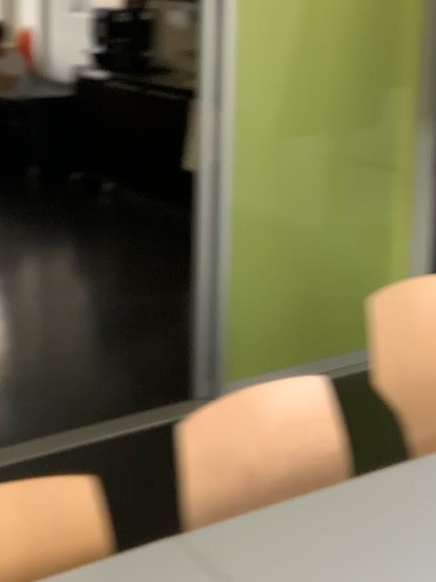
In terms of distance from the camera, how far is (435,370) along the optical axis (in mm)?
2920

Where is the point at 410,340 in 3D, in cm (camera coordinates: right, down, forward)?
(51, 13, 289)

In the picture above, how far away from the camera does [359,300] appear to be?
452 centimetres

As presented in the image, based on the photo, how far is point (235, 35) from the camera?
12.6ft

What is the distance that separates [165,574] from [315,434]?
2.02 ft

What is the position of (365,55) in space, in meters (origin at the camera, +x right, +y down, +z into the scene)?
(0.59, -0.94, 4.20)

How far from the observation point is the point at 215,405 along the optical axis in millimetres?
2093

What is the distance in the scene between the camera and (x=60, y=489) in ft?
5.90

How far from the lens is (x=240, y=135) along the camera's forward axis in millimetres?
3975

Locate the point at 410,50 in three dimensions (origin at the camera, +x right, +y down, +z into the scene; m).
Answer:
(0.79, -0.98, 4.32)

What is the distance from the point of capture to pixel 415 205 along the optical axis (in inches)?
180

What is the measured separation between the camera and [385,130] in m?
4.38

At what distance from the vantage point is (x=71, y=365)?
449 centimetres
